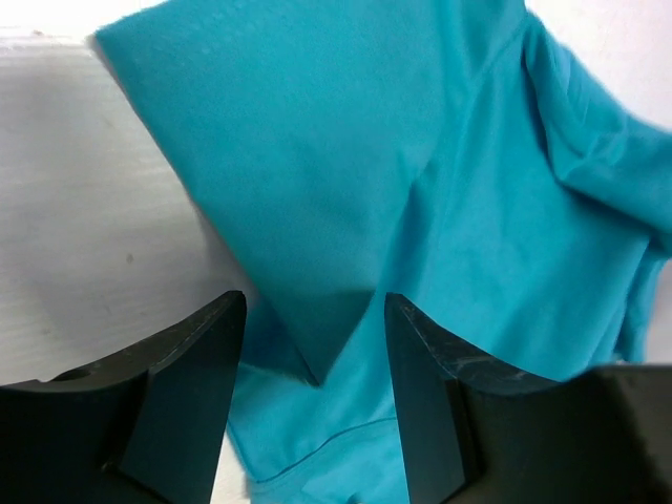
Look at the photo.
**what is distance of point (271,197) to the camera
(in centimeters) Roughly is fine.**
About 15 cm.

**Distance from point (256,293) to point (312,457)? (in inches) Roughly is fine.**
It's about 4 in.

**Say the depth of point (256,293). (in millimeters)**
Depth: 166 mm.

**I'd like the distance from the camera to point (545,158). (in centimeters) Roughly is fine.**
Maybe 23 cm.

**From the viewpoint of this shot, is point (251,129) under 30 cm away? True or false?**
true

